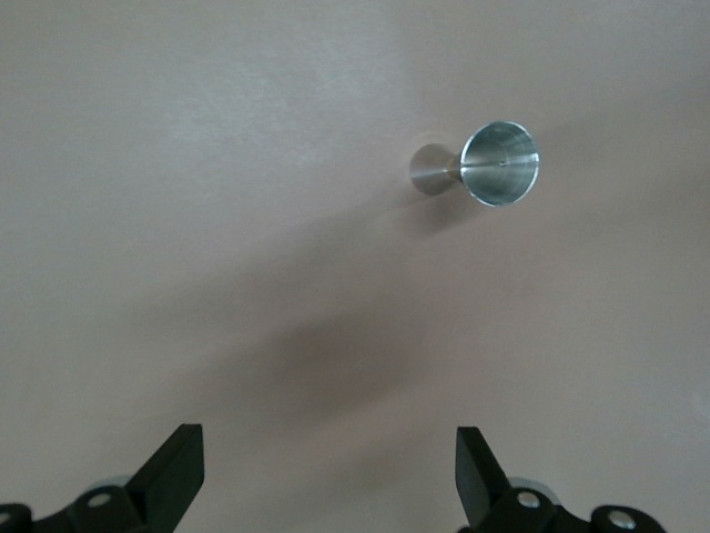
<question>how far ahead along the gripper direction is the jigger at (496,166)
In mm, please. No need to be exact. Leave out the unit.</question>
<answer>124</answer>
<question>gripper to the jigger at (496,166): go left or go right?</question>
<answer>right</answer>
